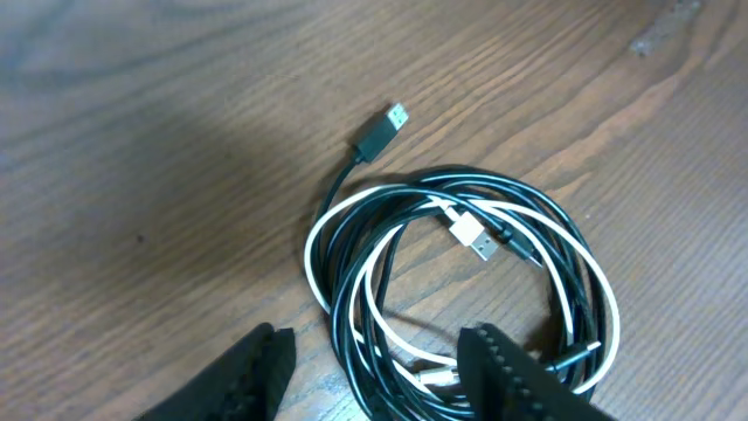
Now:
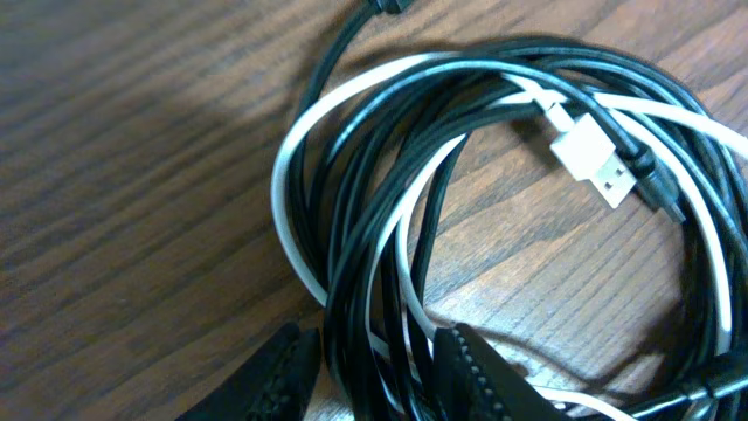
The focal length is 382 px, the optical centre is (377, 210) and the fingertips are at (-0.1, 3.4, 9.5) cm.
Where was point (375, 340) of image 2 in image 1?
[356, 333]
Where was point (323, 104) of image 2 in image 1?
[329, 213]
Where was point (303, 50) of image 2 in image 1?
[319, 184]
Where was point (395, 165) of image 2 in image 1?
[364, 242]
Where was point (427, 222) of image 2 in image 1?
[384, 272]
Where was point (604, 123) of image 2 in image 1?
[478, 215]
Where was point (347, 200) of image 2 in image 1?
[341, 261]
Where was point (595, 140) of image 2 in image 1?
[472, 225]
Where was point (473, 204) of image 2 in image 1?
[414, 261]
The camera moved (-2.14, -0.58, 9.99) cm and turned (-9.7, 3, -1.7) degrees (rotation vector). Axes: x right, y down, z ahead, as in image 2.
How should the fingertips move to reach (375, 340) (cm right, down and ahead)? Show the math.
Same point in image 1: (356, 333)
Lens distortion: small
Corrected for the turn = (356, 333) rotated by (9.7, -3, 1.7) degrees = (334, 264)
Disparity in y = 264 − 340 = -76 px
Pixels from centre = 264 − 210 = 54 px
Depth = (focal length × move down − pixels from centre × move ahead) / disparity = (382 × (-0.58) − 54 × 9.99) / (-76) = (-221.56 − 539.46) / (-76) = -761.02 / (-76) = 10.0 cm
Right of the camera = (x − centre x) × depth / focal length = (375 − 377) × 10.0 / 382 = -0.1 cm
Down from the camera = (y − centre y) × depth / focal length = (340 − 210) × 10.0 / 382 = 3.4 cm
Offset = (right, down, depth) − fingertips = (-0.1, 3.4, 10.0) − (-0.1, 3.4, 9.5) = (0.0, 0.0, 0.5) cm
Between the fingers? yes
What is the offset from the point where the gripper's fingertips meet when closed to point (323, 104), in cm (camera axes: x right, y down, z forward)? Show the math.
Same point in image 1: (329, 213)
Lens distortion: small
Corrected for the turn = (329, 213) rotated by (9.7, -3, 1.7) degrees = (309, 146)
Disparity in y = 146 − 104 = 42 px
Pixels from centre = 146 − 210 = -64 px
Depth = (focal length × move down − pixels from centre × move ahead) / disparity = (382 × (-0.58) − (-64) × 9.99) / 42 = (-221.56 − (-639.36)) / 42 = 417.8 / 42 = 9.9 cm
Right of the camera = (x − centre x) × depth / focal length = (323 − 377) × 9.9 / 382 = -1.4 cm
Down from the camera = (y − centre y) × depth / focal length = (104 − 210) × 9.9 / 382 = -2.7 cm
Offset = (right, down, depth) − fingertips = (-1.4, -2.7, 9.9) − (-0.1, 3.4, 9.5) = (-1.3, -6.1, 0.4) cm
Between the fingers? no
